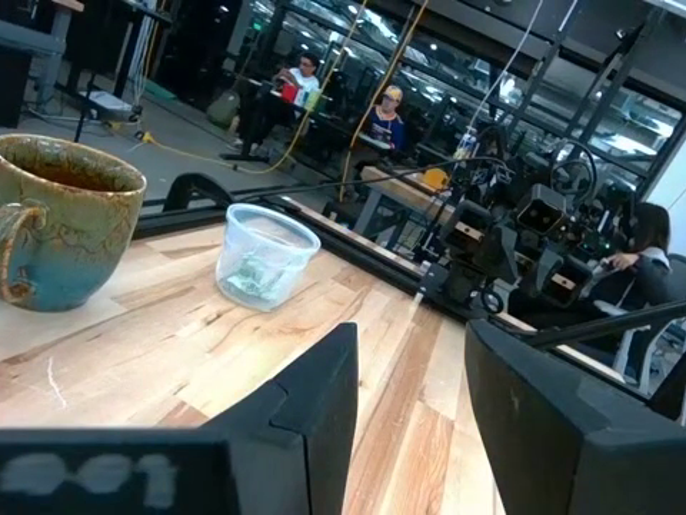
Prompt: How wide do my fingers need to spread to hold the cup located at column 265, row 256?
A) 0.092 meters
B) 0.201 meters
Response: A

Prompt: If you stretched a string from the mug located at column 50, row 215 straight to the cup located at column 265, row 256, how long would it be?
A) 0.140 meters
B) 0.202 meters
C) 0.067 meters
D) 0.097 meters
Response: B

